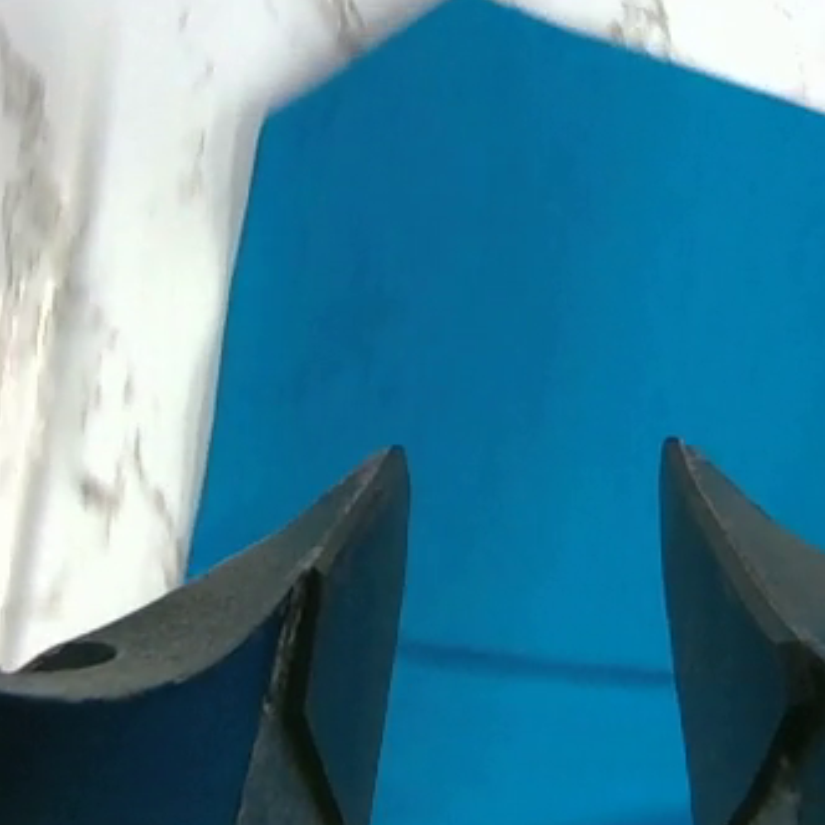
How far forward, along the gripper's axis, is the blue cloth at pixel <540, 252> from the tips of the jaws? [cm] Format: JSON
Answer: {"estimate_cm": 15.0}
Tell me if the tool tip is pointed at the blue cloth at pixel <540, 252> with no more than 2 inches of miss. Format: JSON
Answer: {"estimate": false}
